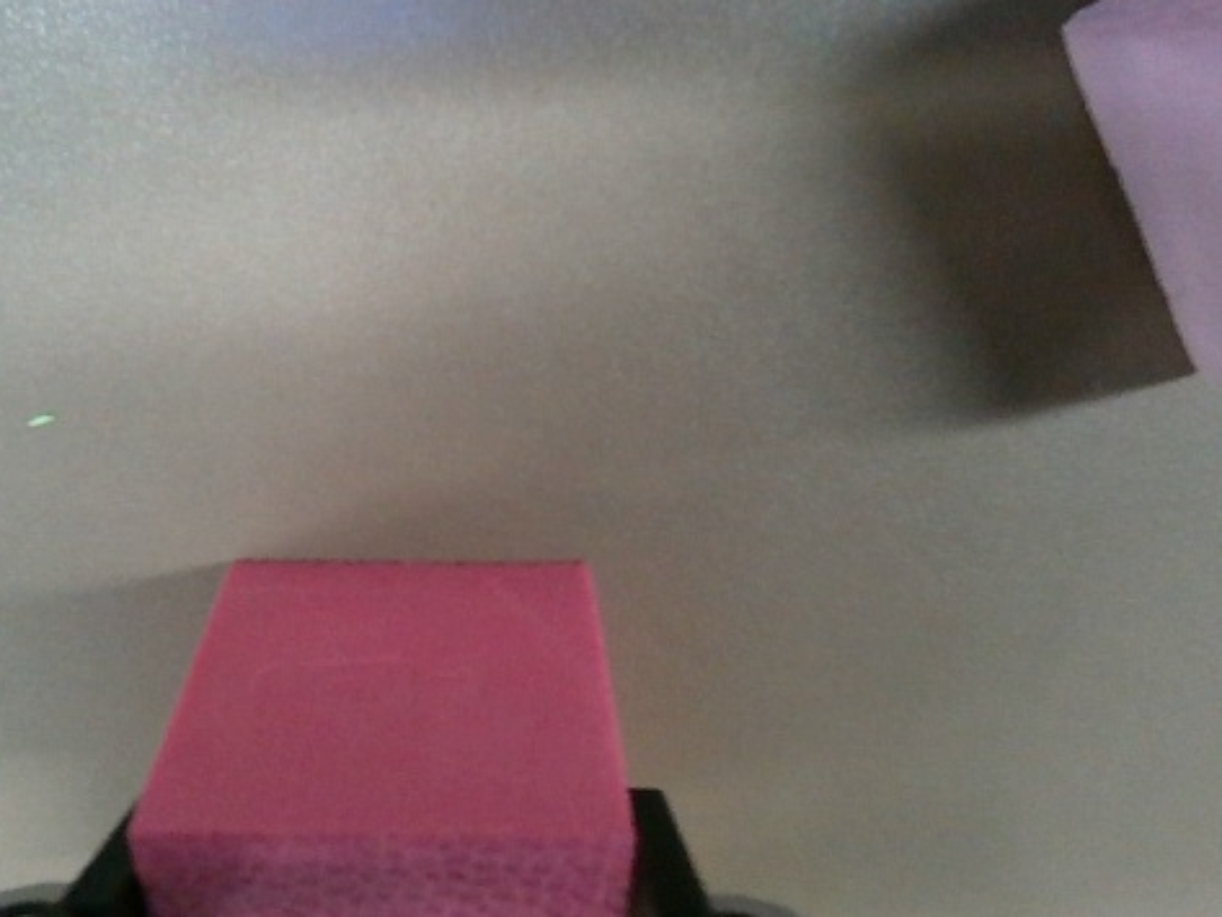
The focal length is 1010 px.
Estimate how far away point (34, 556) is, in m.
0.169
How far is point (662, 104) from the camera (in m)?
0.136
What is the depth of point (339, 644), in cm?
14.9
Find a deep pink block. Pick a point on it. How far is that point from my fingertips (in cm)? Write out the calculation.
Where the fingertips would meet: pixel (405, 859), depth ≈ 16.4 cm
Deep pink block: pixel (383, 833), depth ≈ 11.8 cm
Forward = object depth − fingertip depth = 11.8 − 16.4 = -4.6 cm
Right of the fingertips ≈ 0.0 cm
Down from the fingertips ≈ -2.1 cm
Straight-line distance = √(forward² + right² + down²) = √((-4.6)² + 0.0² + (-2.1)²) = 5.1 cm
